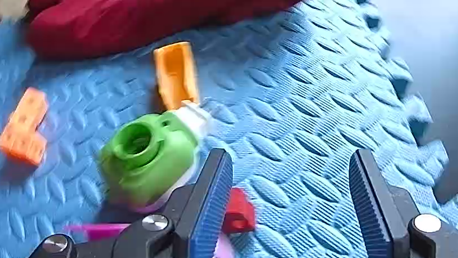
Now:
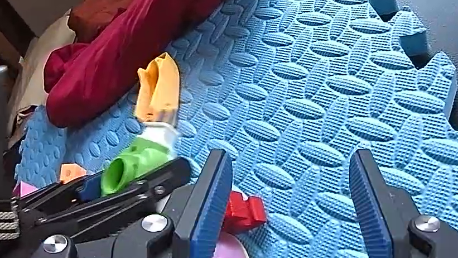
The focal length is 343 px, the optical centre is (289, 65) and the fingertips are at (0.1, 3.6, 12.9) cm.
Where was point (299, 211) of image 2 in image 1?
[289, 231]
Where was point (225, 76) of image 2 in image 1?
[238, 85]
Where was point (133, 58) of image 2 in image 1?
[146, 26]
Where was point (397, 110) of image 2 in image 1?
[394, 173]
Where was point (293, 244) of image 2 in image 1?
out of view
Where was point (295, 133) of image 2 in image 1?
[299, 161]
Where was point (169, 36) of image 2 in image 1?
[191, 23]
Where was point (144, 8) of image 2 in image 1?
out of view
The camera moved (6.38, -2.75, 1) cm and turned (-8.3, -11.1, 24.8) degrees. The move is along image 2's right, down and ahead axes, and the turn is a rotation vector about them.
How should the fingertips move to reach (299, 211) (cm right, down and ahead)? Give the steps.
In image 1: (289, 231)
Lens distortion: large, but it mostly cancels out here
Without the rotation = (289, 231) rotated by (8.3, 11.1, -24.8) degrees = (411, 151)
Parallax in x = 411 - 299 = 112 px
Pixels from centre = 411 - 289 = 122 px
Depth = (focal length * move right - pixels from centre * move ahead) / parallax = (343 * 6.38 - 122 * 1) / 112 = (2188.34 - 122) / 112 = 2066.34 / 112 = 18.4 cm
Right of the camera: about 0.6 cm
Down from the camera: about 8.4 cm
From the fingertips = (right, down, depth) - fingertips = (0.6, 8.4, 18.4) - (0.1, 3.6, 12.9) = (0.5, 4.8, 5.5) cm
Between the fingers? no
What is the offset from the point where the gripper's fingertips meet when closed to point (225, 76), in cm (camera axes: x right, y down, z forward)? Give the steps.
In image 1: (238, 85)
Lens distortion: small
Without the rotation = (238, 85) rotated by (8.3, 11.1, -24.8) degrees = (305, 42)
Parallax in x = 305 - 225 = 80 px
Pixels from centre = 305 - 289 = 16 px
Depth = (focal length * move right - pixels from centre * move ahead) / parallax = (343 * 6.38 - 16 * 1) / 80 = (2188.34 - 16) / 80 = 2172.34 / 80 = 27.2 cm
Right of the camera = (x - centre x) * depth / focal length = (225 - 289) * 27.2 / 343 = -5.1 cm
Down from the camera = (y - centre y) * depth / focal length = (76 - 65) * 27.2 / 343 = 0.9 cm
From the fingertips = (right, down, depth) - fingertips = (-5.1, 0.9, 27.2) - (0.1, 3.6, 12.9) = (-5.2, -2.7, 14.3) cm
Between the fingers? no
